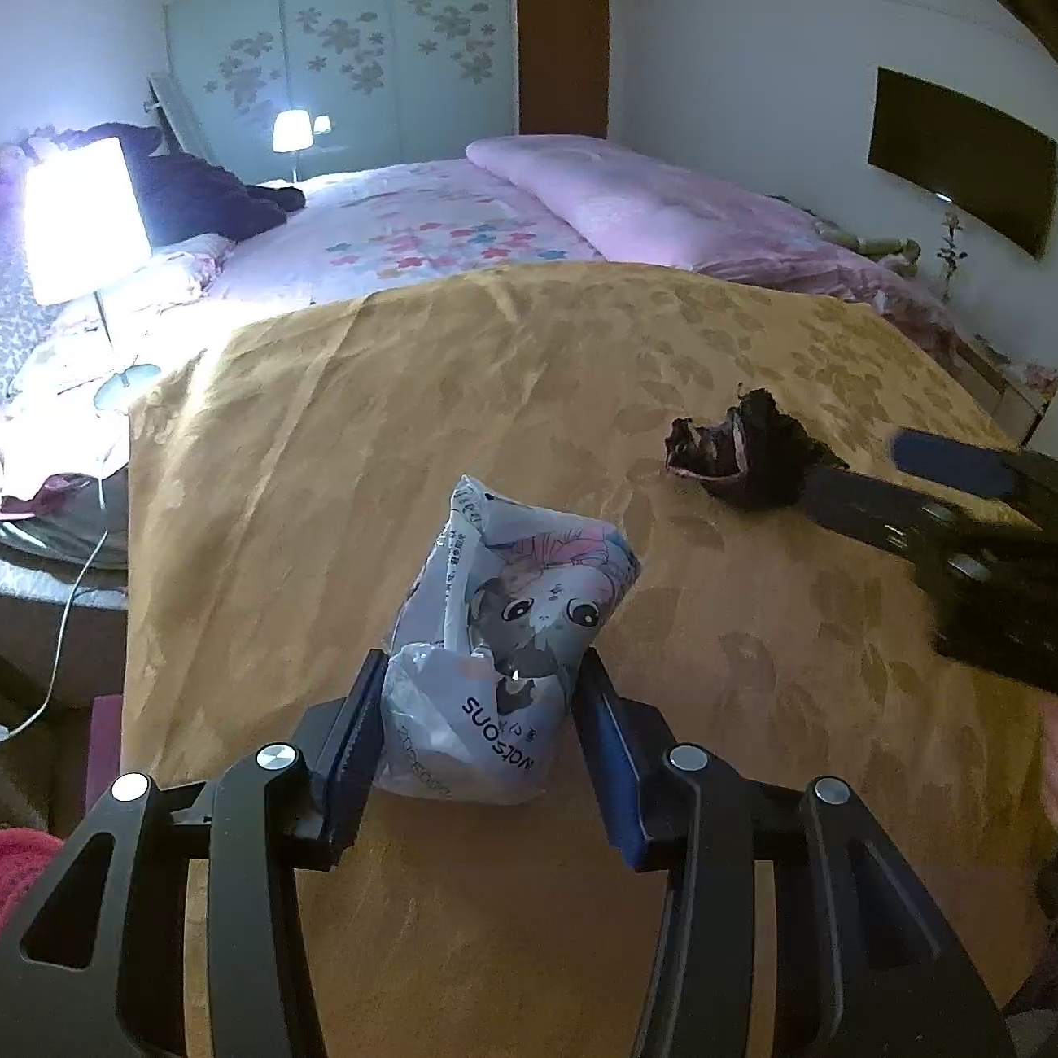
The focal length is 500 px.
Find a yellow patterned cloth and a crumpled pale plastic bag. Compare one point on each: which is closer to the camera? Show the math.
Yellow patterned cloth: pixel (478, 365), depth ≈ 23.9 cm
Crumpled pale plastic bag: pixel (528, 585), depth ≈ 11.5 cm
Depths: 11.5 < 23.9
Closer to the camera: crumpled pale plastic bag
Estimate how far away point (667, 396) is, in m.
0.224
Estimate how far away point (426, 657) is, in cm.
9.4
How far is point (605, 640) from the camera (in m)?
0.143
